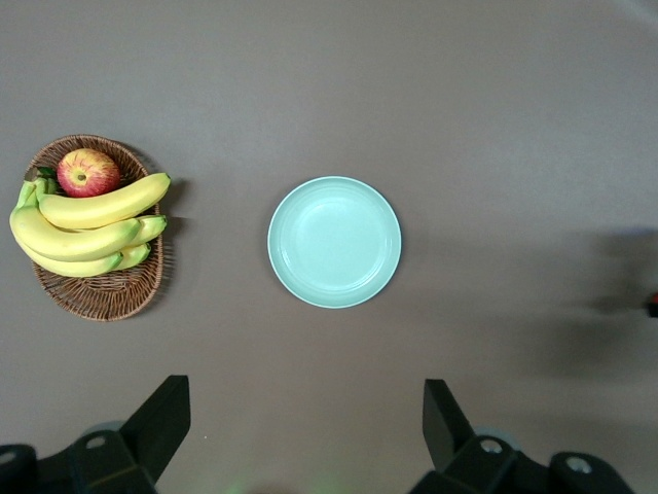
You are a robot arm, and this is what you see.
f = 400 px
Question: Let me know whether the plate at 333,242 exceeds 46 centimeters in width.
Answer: no

